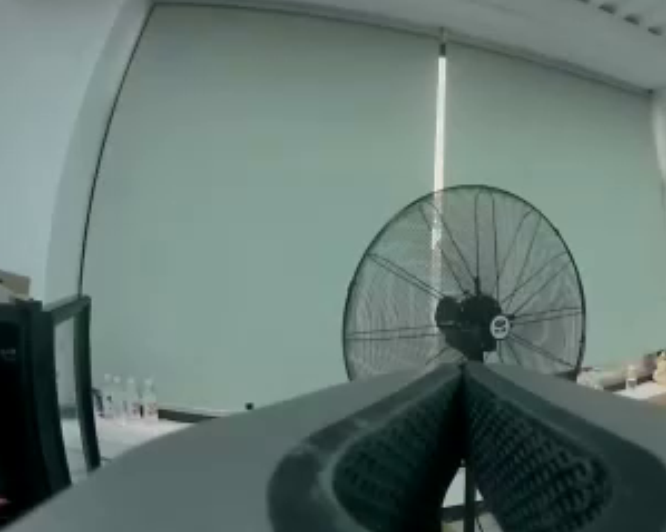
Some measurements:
What is the distance between the camera and the point at (606, 114)?
[1] 1.77m [2] 14.13m [3] 3.53m [4] 7.07m
1
Quick one: depth of the point at (437, 163)?
[1] 0.17m [2] 0.38m [3] 1.81m [4] 0.83m
3
how far is it the point at (606, 114) to the point at (361, 25)
[1] 1.93m [2] 0.93m [3] 0.22m [4] 0.45m
1
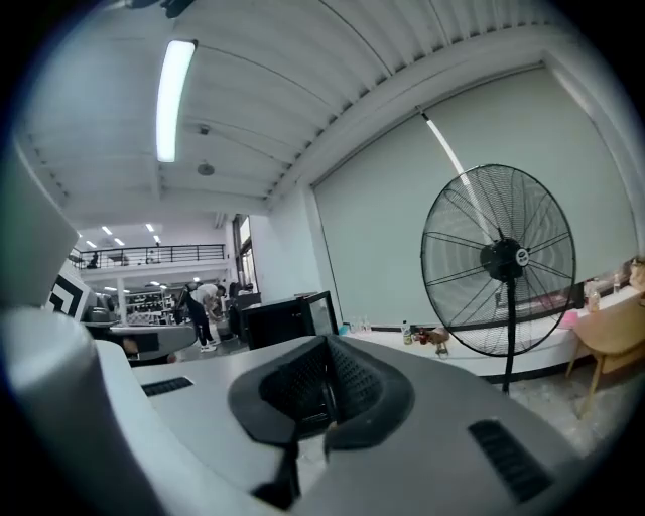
What is the distance between the camera and the distant fridge seen at (288, 320)?
[1] 0.61m [2] 1.55m [3] 0.97m [4] 2.46m
3
Quick one: depth of the point at (422, 294)?
[1] 1.42m [2] 0.28m [3] 0.48m [4] 0.82m
1
how far is it the distant fridge seen at (288, 320) to the point at (252, 124)
[1] 1.24m [2] 2.25m [3] 0.38m [4] 0.69m
2
